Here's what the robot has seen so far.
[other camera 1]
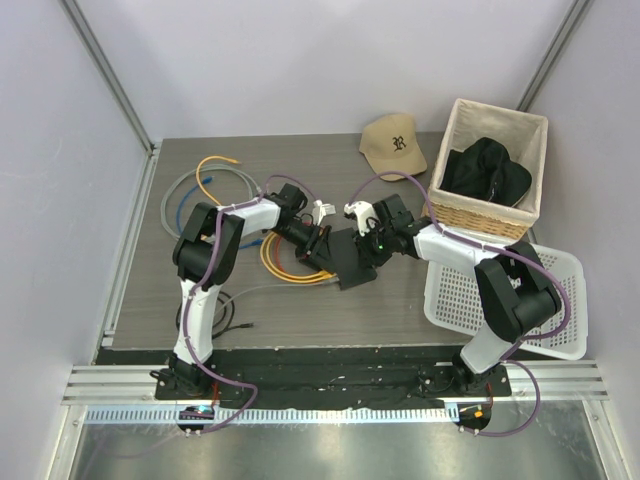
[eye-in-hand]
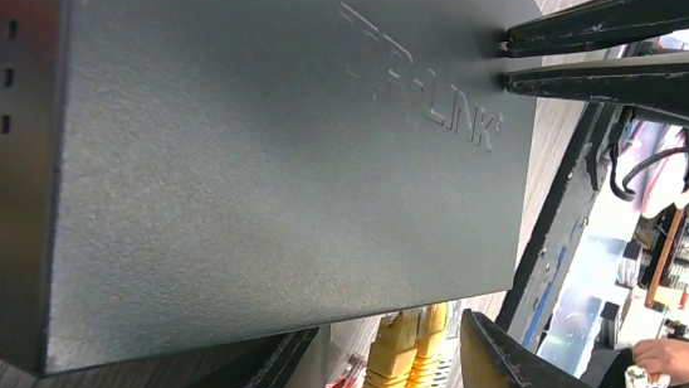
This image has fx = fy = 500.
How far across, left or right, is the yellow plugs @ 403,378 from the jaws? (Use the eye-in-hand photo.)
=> 0.4 centimetres right
